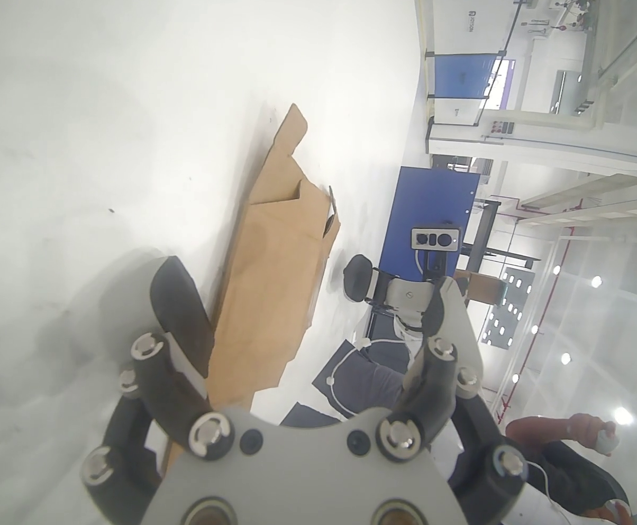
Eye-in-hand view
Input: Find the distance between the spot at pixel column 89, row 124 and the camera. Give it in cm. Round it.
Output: 7 cm
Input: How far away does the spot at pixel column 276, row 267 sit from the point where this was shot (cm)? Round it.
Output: 18 cm
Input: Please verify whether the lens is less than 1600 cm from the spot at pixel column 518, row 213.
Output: yes
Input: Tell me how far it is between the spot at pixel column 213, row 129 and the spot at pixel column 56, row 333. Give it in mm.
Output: 101 mm
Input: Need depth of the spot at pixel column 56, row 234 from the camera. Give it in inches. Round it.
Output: 3 in
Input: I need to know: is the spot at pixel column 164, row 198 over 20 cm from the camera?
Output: no
